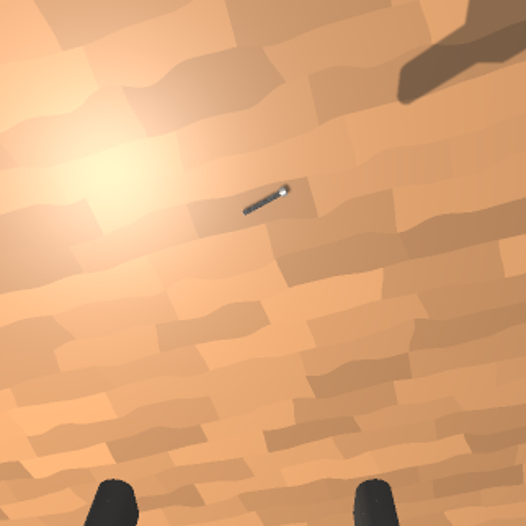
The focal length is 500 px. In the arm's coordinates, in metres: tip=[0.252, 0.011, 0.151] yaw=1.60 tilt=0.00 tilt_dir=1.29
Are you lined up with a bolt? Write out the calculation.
Bolt: pixel (265, 201)
Going straight down, the gripper lands at: (266, 205)
Error right in the picture ≈ -0.001 m
Error up in the picture ≈ 0.004 m
Picture right, in the arm's axes = (cos(yaw), sin(yaw)) = (cos(1.60), sin(1.60)) = (-0.029, 1.000)
Picture up, in the arm's axes = (-sin(yaw), cos(yaw)) = (-1.000, -0.029)
Move = error right × picture right + error up × picture up = -0.001 × (-0.029, 1.000) + 0.004 × (-1.000, -0.029) = (-0.004, -0.001) m
New position = tip + move = (0.252, 0.011) + (-0.004, -0.001) = (0.248, 0.010) m
Length of the move = √((-0.004)² + (-0.001)²) = 0.004 m
Lined up (within 0.02 m)? 0.004 < 0.02, so yes
